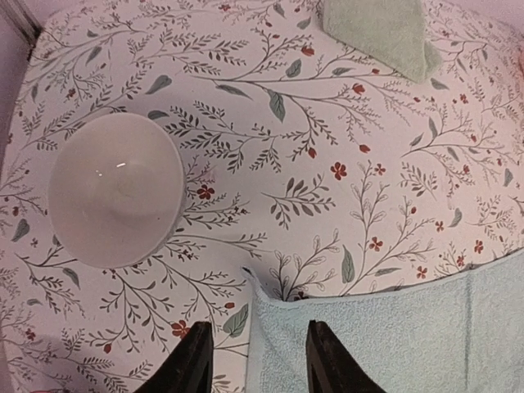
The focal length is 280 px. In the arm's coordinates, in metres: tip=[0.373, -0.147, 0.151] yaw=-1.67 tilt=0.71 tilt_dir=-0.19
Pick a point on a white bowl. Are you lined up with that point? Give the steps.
White bowl: at (117, 191)
Where the gripper would land if it went straight down: (248, 296)
Error right in the image: about -0.121 m
Error up in the image: about 0.087 m
Image right, in the arm's axes = (cos(yaw), sin(yaw)) = (cos(-1.67), sin(-1.67)) = (-0.099, -0.995)
Image up, in the arm's axes = (-sin(yaw), cos(yaw)) = (0.995, -0.099)
Move = error right * image right + error up * image up = -0.121 * (-0.099, -0.995) + 0.087 * (0.995, -0.099) = (0.099, 0.112) m
Goal = tip + move = (0.373, -0.147) + (0.099, 0.112) = (0.472, -0.035) m
Distance to move = sqrt(0.099^2 + 0.112^2) = 0.149 m
Lined up (within 0.02 m)? 0.149 >= 0.02, so no
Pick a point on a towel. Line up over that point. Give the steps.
Towel: at (448, 335)
Where the gripper would land if it went straight down: (248, 296)
Error right in the image: about 0.213 m
Error up in the image: about -0.062 m
Image right, in the arm's axes = (cos(yaw), sin(yaw)) = (cos(-1.67), sin(-1.67)) = (-0.099, -0.995)
Image up, in the arm's axes = (-sin(yaw), cos(yaw)) = (0.995, -0.099)
Move = error right * image right + error up * image up = 0.213 * (-0.099, -0.995) + (-0.062) * (0.995, -0.099) = (-0.083, -0.206) m
Goal = tip + move = (0.373, -0.147) + (-0.083, -0.206) = (0.290, -0.353) m
Distance to move = sqrt((-0.083)^2 + (-0.206)^2) = 0.222 m
Lined up to begin with (within 0.02 m)? 0.222 >= 0.02, so no
